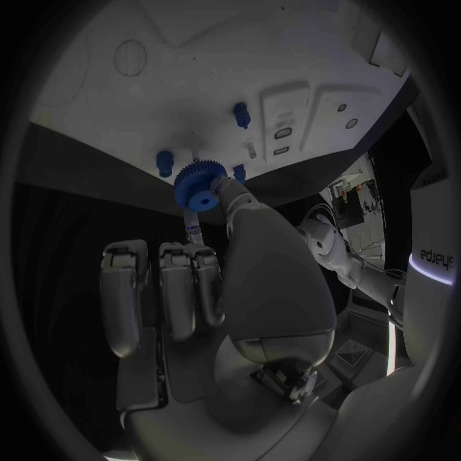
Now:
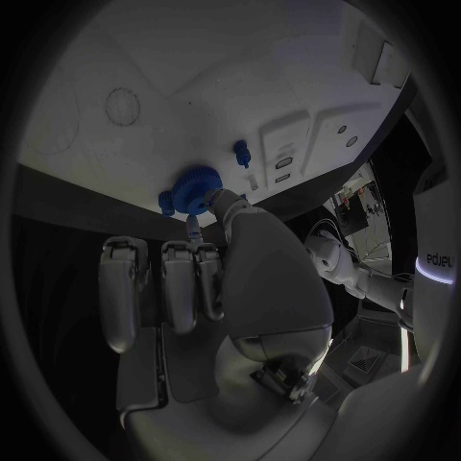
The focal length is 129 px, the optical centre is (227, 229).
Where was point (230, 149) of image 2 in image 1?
[231, 110]
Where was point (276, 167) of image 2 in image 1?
[275, 137]
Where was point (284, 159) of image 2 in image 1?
[283, 129]
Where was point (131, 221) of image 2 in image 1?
[127, 185]
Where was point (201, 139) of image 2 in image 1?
[202, 97]
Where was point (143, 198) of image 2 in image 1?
[141, 158]
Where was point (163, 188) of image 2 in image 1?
[162, 148]
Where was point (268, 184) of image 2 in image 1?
[266, 156]
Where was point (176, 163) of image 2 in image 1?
[176, 120]
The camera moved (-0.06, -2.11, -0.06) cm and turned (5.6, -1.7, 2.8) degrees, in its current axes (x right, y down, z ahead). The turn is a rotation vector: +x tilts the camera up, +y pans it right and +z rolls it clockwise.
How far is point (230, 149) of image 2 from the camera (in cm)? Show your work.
Same point in image 1: (231, 110)
Lens distortion: too large to triangulate
Estimated depth ≈ 11.9 cm
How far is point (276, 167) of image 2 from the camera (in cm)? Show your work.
Same point in image 1: (275, 137)
Lens distortion: too large to triangulate
Estimated depth ≈ 15.5 cm
